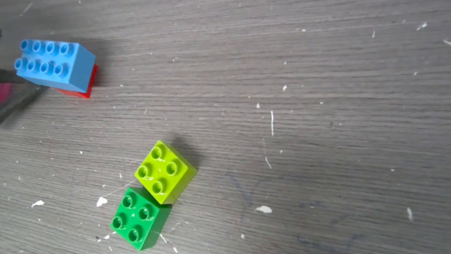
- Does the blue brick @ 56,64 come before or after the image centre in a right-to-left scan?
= after
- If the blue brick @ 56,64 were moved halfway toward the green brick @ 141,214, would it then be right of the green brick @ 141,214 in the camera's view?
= no
